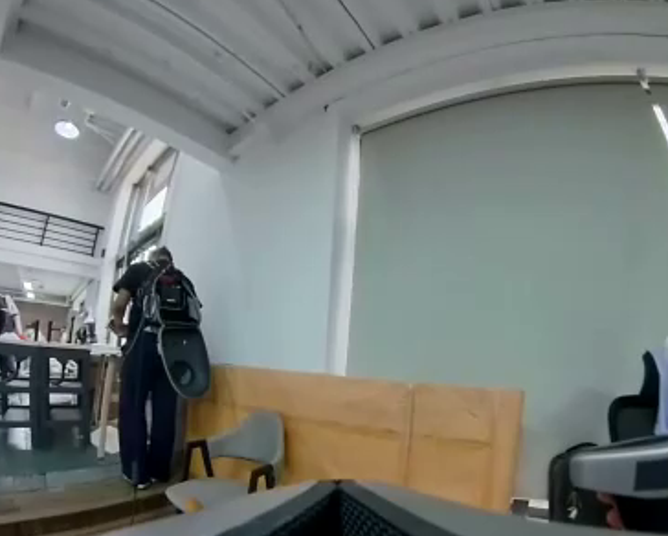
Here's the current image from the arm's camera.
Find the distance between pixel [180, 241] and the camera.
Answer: The depth is 255 centimetres.
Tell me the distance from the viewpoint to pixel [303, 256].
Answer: Around 155 centimetres.
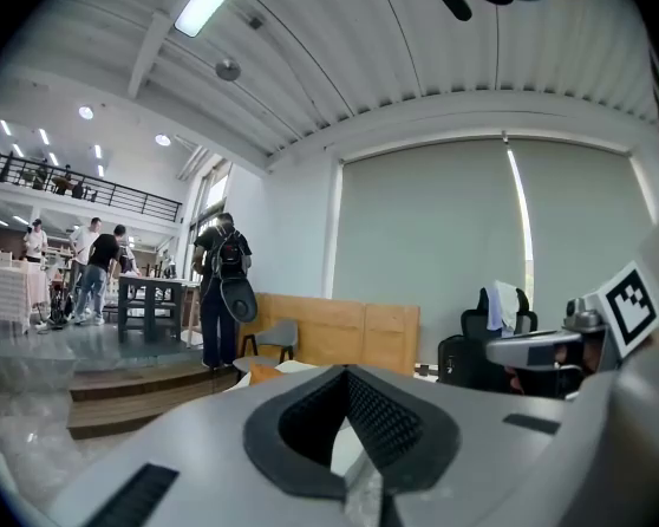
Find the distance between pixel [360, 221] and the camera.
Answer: The depth is 171 centimetres.
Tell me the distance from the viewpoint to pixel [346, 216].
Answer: Around 180 centimetres.
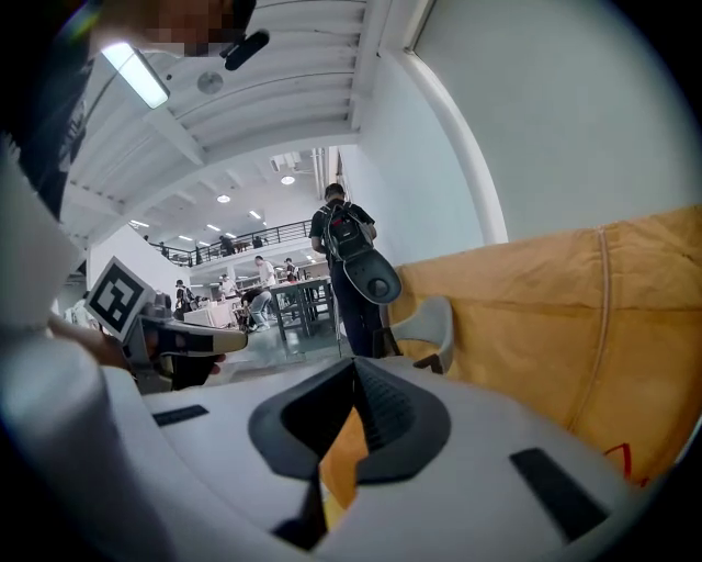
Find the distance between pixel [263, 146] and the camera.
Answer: The depth is 146 centimetres.
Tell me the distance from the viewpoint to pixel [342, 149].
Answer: Around 256 centimetres.
